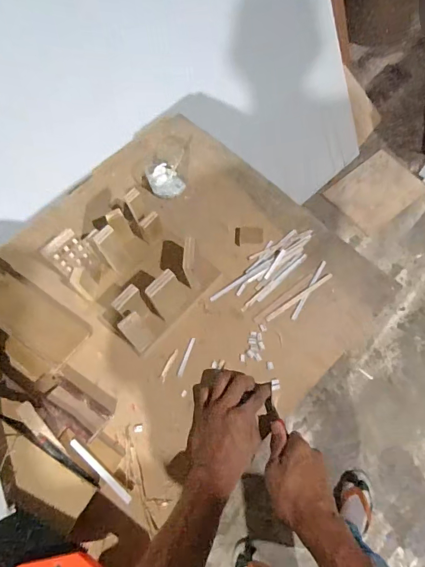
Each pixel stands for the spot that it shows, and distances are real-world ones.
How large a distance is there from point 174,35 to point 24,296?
2.776 ft

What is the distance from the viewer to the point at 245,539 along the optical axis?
1.080m

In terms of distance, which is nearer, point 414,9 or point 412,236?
point 412,236

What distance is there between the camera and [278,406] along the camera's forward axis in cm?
52.3

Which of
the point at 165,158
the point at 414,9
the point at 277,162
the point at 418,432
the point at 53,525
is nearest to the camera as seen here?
the point at 53,525

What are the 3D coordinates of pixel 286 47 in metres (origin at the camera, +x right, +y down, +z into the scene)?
(0.232, -0.741, 1.201)

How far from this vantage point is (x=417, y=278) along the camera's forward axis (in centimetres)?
133.9

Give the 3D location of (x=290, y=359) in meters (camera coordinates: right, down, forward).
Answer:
(0.112, 0.110, 0.550)

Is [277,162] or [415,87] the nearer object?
[277,162]

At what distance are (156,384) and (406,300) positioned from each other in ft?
3.510

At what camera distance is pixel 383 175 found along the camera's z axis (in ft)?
4.913

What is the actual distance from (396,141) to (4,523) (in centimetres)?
171.6

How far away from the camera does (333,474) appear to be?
3.793 ft

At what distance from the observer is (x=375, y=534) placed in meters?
1.055

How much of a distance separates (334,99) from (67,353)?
131.5 cm

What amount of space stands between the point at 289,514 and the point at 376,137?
1.552 meters

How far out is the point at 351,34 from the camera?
1771 mm

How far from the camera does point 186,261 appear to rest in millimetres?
515

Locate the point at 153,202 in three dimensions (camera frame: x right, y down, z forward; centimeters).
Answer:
(-10.0, -13.7, 64.9)

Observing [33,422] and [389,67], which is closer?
[33,422]

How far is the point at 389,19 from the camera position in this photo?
1645mm

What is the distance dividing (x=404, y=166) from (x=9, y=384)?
1.541 metres

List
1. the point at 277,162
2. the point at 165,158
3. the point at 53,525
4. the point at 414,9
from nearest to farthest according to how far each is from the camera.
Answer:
the point at 53,525 → the point at 165,158 → the point at 277,162 → the point at 414,9
